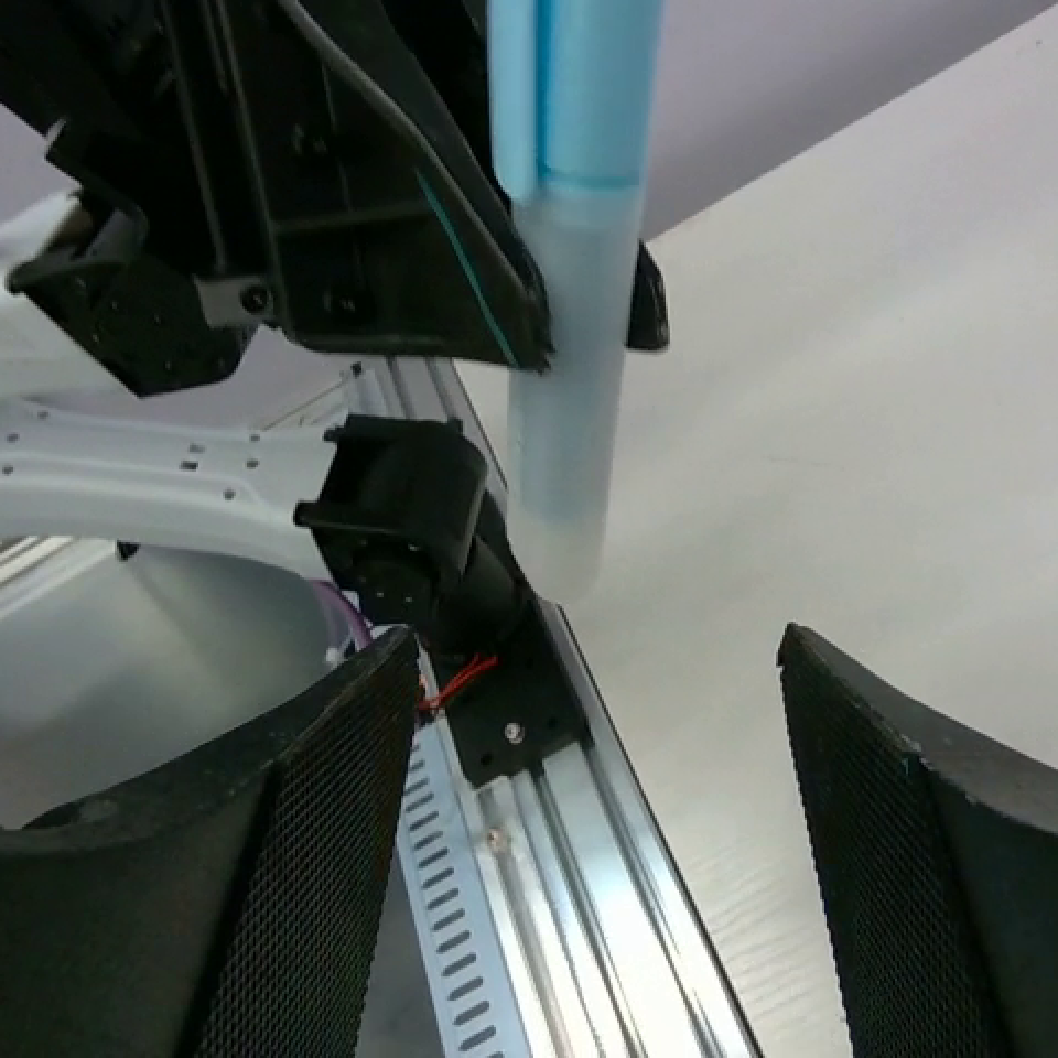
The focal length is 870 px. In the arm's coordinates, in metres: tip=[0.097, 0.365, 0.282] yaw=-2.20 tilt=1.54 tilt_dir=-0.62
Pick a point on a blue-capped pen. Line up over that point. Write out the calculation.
Blue-capped pen: pixel (571, 60)
Where the gripper would land: (833, 969)
Error right in the image ≈ 0.026 m, after correcting for the viewing angle (in raw pixels, the point is left of the landing spot)
Error up in the image ≈ 0.032 m
Image right, in the arm's axes = (cos(yaw), sin(yaw)) = (cos(-2.20), sin(-2.20)) = (-0.589, -0.808)
Image up, in the arm's axes = (-sin(yaw), cos(yaw)) = (0.808, -0.589)
Move = error right · image right + error up · image up = 0.026 · (-0.589, -0.808) + 0.032 · (0.808, -0.589) = (0.011, -0.040) m
New position = tip + move = (0.097, 0.365) + (0.011, -0.040) = (0.108, 0.325) m
Length of the move = √(0.011² + (-0.040)²) = 0.041 m
Lined up before the move (within 0.02 m)? 0.041 ≥ 0.02, so no
